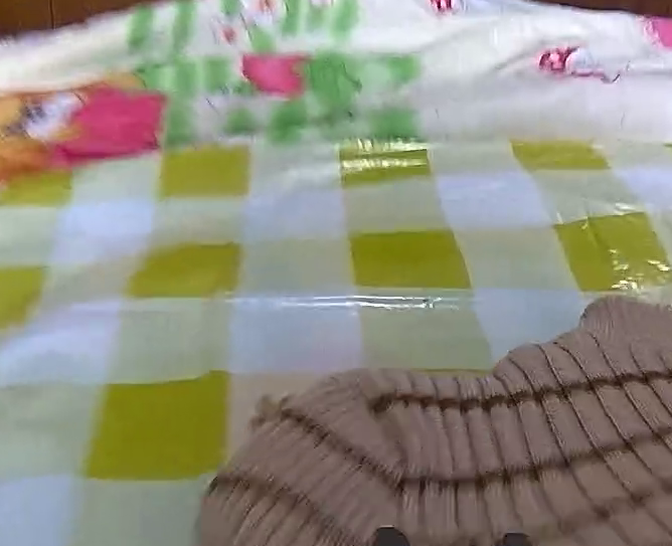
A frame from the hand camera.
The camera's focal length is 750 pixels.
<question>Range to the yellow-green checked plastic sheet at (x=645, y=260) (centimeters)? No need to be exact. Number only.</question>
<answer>37</answer>
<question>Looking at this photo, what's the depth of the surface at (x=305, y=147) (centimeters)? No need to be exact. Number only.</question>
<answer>49</answer>
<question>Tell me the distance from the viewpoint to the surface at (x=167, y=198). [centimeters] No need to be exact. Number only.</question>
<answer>45</answer>
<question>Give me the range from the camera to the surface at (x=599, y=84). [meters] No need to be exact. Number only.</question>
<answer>0.53</answer>
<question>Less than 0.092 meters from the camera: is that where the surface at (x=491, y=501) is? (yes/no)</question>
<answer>No</answer>
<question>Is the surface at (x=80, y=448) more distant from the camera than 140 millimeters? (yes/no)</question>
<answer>Yes</answer>
